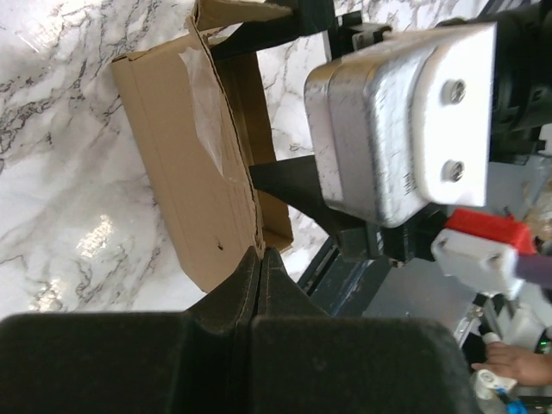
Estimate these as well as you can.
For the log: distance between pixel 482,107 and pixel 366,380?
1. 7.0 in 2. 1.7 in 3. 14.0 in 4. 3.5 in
4.

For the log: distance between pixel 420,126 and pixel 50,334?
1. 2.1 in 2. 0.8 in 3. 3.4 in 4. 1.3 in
3.

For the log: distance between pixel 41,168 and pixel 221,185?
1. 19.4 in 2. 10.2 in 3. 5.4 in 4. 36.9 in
3.

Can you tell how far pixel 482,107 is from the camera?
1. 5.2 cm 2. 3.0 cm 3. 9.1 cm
3.

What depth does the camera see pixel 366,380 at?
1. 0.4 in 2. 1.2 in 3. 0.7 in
2.

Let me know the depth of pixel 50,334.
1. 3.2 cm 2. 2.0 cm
1.

